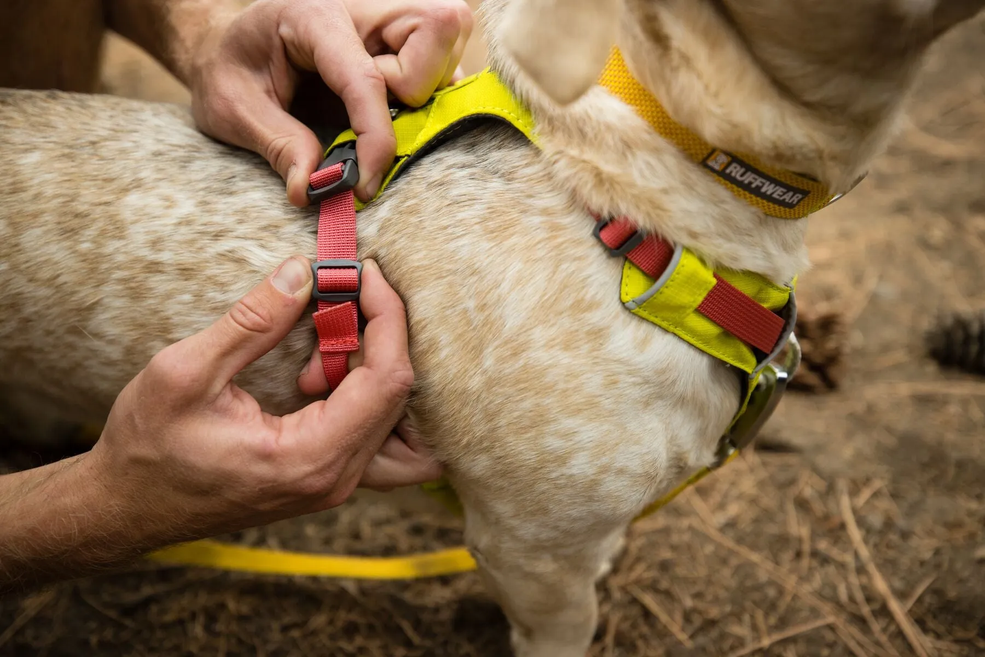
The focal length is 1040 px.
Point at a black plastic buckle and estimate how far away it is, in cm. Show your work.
Position in the image: (346, 172)
Opposite edges: (316, 203), (354, 142)
Apparent size = √((354 - 316)² + (203 - 142)²) = 72 px
Physical size ≈ 3.5 cm
Distance from the camera = focal length × physical size / apparent size = 1040 × 3.5 / 72 = 50.6 cm
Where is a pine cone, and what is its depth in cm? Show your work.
Position in the image: (820, 352)
Opposite edges: (816, 392), (823, 313)
Apparent size = √((823 - 816)² + (392 - 313)²) = 79 px
Physical size ≈ 6.5 cm
Distance from the camera = focal length × physical size / apparent size = 1040 × 6.5 / 79 = 85.6 cm
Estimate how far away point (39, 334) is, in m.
0.54
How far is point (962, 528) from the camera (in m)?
0.73
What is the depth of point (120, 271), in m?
0.52
